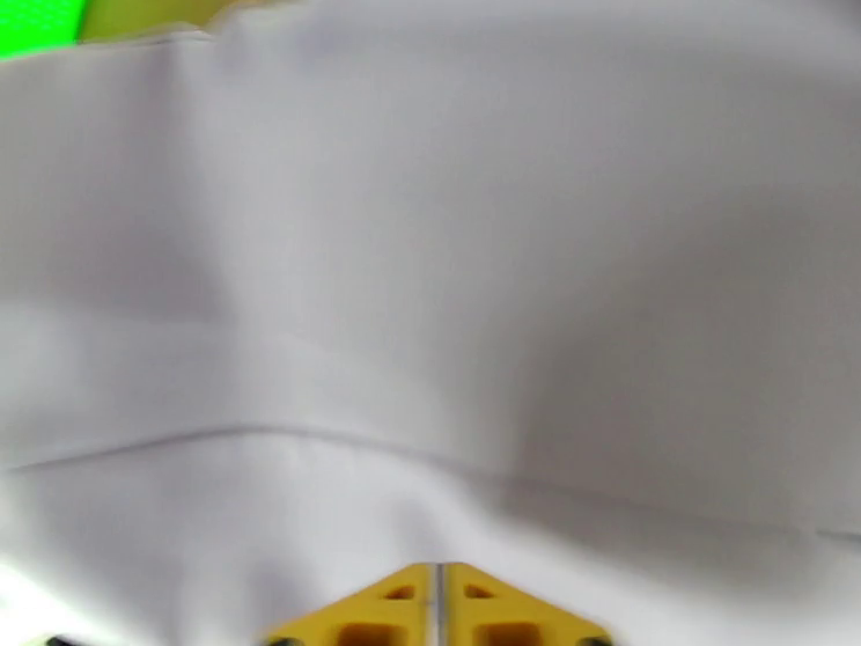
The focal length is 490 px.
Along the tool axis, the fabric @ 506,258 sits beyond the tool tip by 0.038 m.
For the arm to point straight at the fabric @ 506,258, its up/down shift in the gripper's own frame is 0.051 m up.
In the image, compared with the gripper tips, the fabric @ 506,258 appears higher.
